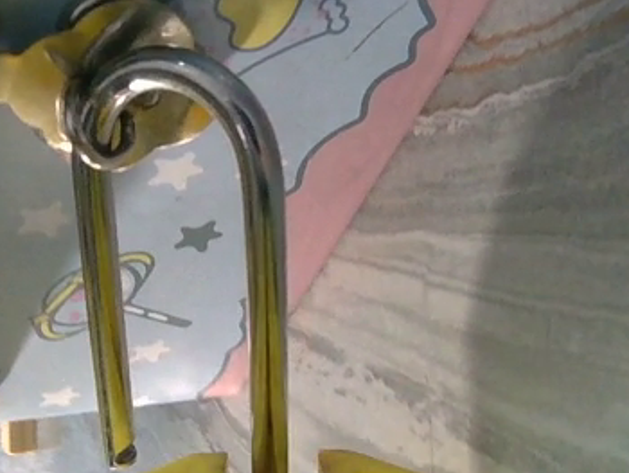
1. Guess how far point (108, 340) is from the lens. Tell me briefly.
Close to 8.3 cm.
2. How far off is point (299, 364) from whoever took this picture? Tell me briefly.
Depth: 12.5 cm.
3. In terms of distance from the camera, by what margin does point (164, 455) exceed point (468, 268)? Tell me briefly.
9.9 cm.
